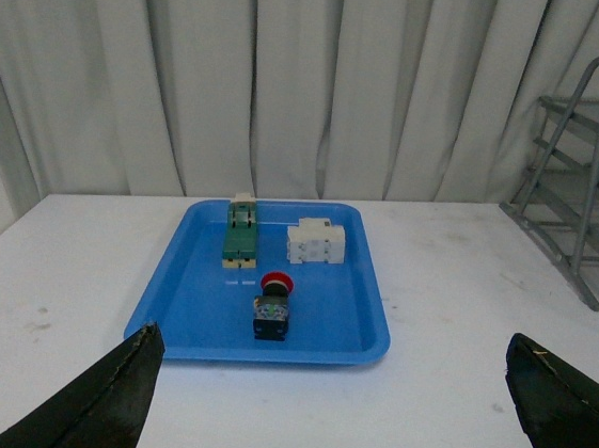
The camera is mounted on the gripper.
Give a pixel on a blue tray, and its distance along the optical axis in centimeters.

(192,330), 46.8 cm

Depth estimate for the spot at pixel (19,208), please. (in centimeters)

about 69.1 cm

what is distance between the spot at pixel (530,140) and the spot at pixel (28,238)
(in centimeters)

about 80.0 cm

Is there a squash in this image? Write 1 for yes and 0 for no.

0

